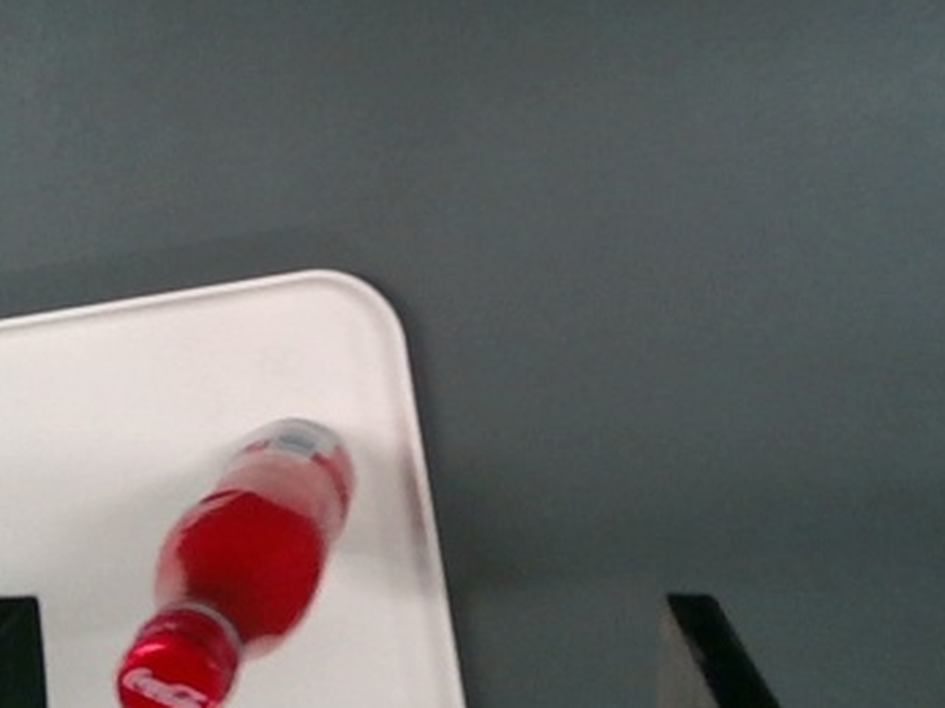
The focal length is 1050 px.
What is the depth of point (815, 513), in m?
0.42
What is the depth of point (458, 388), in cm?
42.5
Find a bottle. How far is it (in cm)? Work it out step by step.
Location: (246, 554)
Opposite edges: (170, 531), (294, 624)
Span in the image = sqrt((294 - 170)^2 + (624 - 531)^2) = 155 px
True span ≈ 4.6 cm
Distance = focal length * true span / span in the image = 1050 * 4.6 / 155 = 31.2 cm
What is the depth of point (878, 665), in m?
0.43
